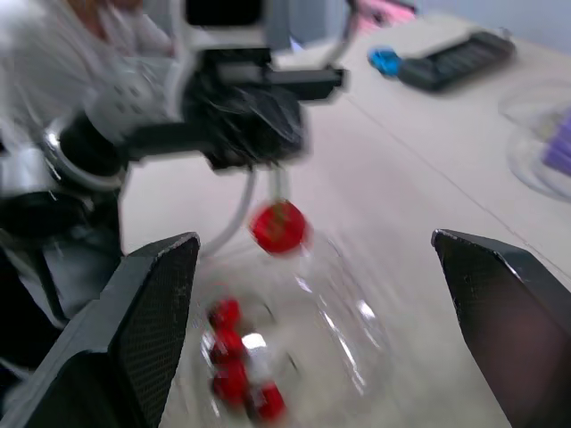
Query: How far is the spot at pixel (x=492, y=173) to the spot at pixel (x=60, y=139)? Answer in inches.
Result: about 18.4 inches
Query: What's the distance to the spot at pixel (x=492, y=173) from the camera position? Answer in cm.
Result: about 43.5 centimeters
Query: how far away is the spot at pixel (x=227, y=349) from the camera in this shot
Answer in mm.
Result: about 298 millimeters
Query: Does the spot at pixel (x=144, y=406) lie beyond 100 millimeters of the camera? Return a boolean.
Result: false
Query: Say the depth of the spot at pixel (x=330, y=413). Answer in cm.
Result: about 27.6 centimeters
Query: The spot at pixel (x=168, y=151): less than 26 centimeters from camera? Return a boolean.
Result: true
